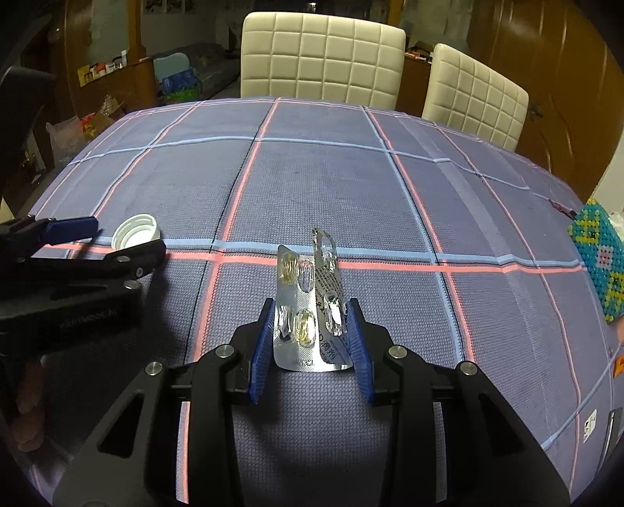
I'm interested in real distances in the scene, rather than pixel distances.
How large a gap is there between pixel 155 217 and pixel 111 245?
1.80 inches

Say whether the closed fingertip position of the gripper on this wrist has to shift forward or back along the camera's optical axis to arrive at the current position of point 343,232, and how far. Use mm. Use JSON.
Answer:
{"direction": "forward", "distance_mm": 43}

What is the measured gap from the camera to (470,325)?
13.1cm

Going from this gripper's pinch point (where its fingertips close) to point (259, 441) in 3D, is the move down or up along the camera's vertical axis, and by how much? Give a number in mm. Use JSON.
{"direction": "down", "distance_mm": 53}

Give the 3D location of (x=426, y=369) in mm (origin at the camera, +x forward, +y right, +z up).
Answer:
(64, 37, -38)

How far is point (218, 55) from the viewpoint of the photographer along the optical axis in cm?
341.8

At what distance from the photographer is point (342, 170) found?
0.226m

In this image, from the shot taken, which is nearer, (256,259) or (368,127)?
(256,259)

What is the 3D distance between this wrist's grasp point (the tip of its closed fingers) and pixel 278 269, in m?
0.036

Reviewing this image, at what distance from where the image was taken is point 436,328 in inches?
5.10

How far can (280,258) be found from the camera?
0.150 m

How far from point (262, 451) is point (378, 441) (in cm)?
5.6

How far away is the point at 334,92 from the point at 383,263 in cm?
52.4

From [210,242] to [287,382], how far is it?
0.103m

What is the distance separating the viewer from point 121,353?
0.098m

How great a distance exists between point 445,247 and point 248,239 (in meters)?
0.152

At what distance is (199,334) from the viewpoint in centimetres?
11.5

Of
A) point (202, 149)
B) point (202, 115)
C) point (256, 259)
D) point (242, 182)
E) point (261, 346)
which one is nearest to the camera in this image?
point (261, 346)

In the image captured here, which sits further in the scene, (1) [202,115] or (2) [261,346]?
(1) [202,115]

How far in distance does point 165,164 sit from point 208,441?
10.34 inches

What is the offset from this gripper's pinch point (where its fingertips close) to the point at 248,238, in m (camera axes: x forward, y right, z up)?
(0.032, -0.044, 0.045)

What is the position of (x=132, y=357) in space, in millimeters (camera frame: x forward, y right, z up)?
(99, -102, -61)

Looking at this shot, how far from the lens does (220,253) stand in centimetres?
15.1

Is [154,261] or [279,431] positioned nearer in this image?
[279,431]

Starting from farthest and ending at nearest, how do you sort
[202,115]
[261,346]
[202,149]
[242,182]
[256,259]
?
1. [202,115]
2. [202,149]
3. [242,182]
4. [256,259]
5. [261,346]

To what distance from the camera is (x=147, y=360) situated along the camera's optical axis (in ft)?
0.328

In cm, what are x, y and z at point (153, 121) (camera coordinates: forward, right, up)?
(30.6, -27.2, 22.3)
